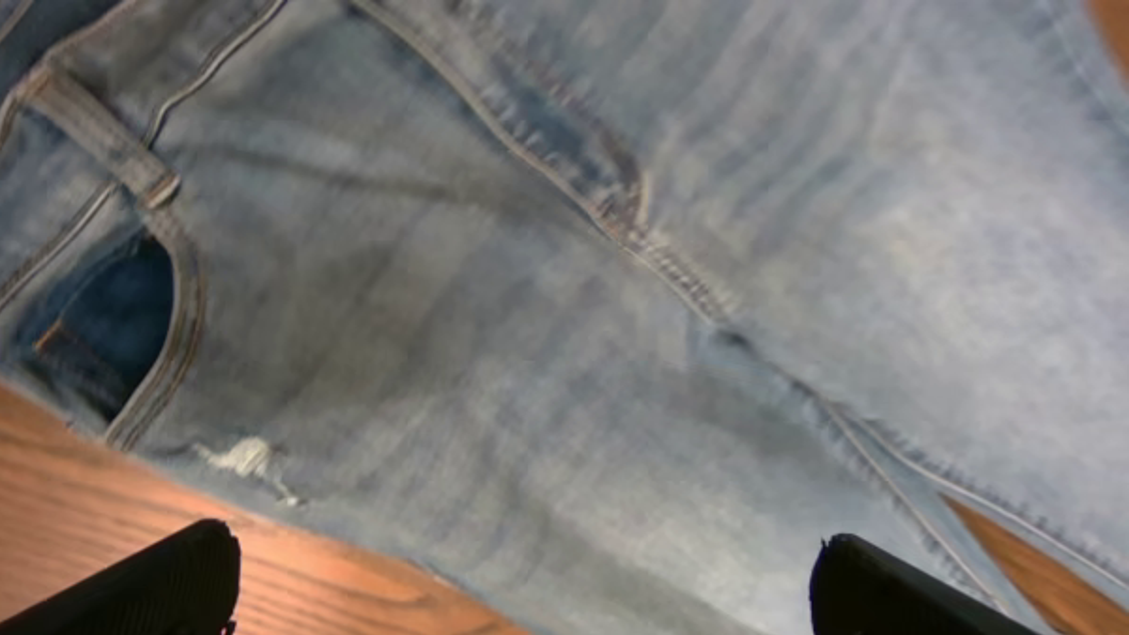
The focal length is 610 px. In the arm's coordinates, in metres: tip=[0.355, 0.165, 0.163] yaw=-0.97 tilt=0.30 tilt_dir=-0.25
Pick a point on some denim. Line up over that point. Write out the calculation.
Denim: pixel (575, 292)
Spot straight below the gripper: (436, 317)
Offset right in the image ≈ 0.059 m
Offset up in the image ≈ 0.009 m
Image right, in the arm's axes = (cos(yaw), sin(yaw)) = (cos(-0.97), sin(-0.97)) = (0.565, -0.825)
Image up, in the arm's axes = (-sin(yaw), cos(yaw)) = (0.825, 0.565)
Move = offset right × image right + offset up × image up = 0.059 × (0.565, -0.825) + 0.009 × (0.825, 0.565) = (0.041, -0.044) m
Goal = tip + move = (0.355, 0.165) + (0.041, -0.044) = (0.396, 0.121) m
Length of the move = √(0.041² + (-0.044)²) = 0.060 m
Lined up already (within 0.02 m)? 0.060 ≥ 0.02, so no
